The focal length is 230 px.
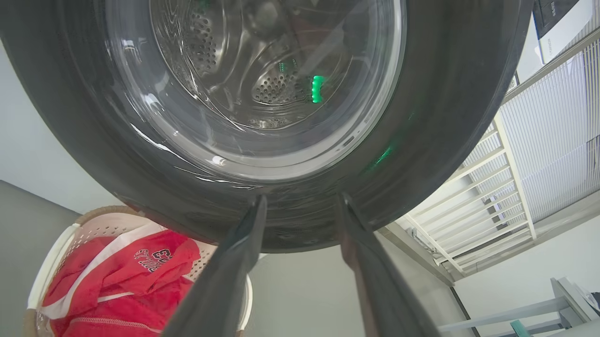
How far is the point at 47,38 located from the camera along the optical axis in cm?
20.6

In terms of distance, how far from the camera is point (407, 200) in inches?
10.17

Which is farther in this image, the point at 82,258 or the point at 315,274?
the point at 315,274

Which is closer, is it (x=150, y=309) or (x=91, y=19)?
(x=91, y=19)

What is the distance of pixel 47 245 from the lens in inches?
14.18

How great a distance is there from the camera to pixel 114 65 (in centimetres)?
25.0

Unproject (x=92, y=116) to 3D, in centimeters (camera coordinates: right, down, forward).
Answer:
(-23.2, -5.2, 25.2)

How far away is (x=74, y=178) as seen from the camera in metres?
0.357

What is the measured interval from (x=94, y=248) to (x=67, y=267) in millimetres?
44

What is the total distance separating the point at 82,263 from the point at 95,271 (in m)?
0.025

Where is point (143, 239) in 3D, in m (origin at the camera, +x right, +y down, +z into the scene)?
(-0.260, 0.132, 0.382)

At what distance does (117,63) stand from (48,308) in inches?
12.56

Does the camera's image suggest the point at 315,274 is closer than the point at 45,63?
No

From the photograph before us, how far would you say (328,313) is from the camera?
75.7 centimetres

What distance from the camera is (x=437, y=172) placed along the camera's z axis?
0.249 meters

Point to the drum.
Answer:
(276,88)

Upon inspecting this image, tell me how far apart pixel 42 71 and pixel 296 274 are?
75.6 centimetres

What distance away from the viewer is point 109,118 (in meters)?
0.261
